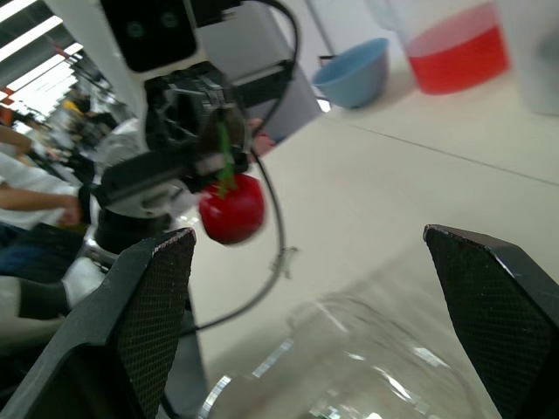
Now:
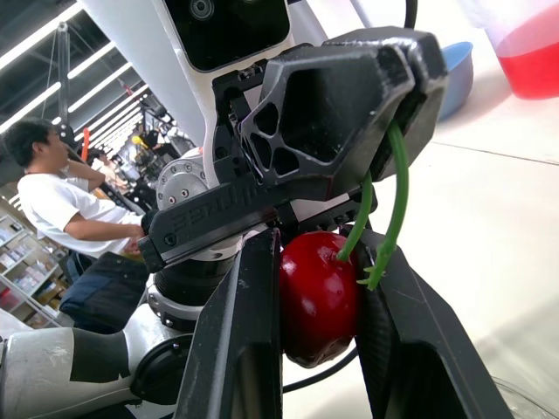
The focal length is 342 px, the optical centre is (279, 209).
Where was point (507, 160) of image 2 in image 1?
[406, 143]
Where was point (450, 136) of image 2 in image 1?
[366, 121]
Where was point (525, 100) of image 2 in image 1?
[426, 94]
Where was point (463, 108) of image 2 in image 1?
[379, 97]
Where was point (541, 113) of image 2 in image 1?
[435, 107]
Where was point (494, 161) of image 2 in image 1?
[396, 144]
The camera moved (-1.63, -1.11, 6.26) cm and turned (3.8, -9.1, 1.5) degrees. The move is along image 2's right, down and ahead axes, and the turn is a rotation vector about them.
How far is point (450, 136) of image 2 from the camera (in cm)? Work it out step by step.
Same point in image 1: (366, 121)
Lens distortion: small
With the camera's turn undone = (366, 121) rotated by (-3.8, 9.1, -1.5) degrees = (423, 138)
Shift in x = 423 − 450 = -27 px
Pixels from centre = 423 − 279 = 144 px
Depth = (focal length × move right − pixels from centre × move ahead) ÷ shift = (342 × (-1.63) − 144 × 6.26) ÷ (-27) = (-557.46 − 901.44) ÷ (-27) = -1458.9 ÷ (-27) = 54.0 cm
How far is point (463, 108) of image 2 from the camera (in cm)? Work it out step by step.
Same point in image 1: (379, 97)
Lens distortion: small
With the camera's turn undone = (379, 97) rotated by (-3.8, 9.1, -1.5) degrees = (436, 112)
Shift in x = 436 − 463 = -27 px
Pixels from centre = 436 − 279 = 157 px
Depth = (focal length × move right − pixels from centre × move ahead) ÷ shift = (342 × (-1.63) − 157 × 6.26) ÷ (-27) = (-557.46 − 982.82) ÷ (-27) = -1540.28 ÷ (-27) = 57.0 cm
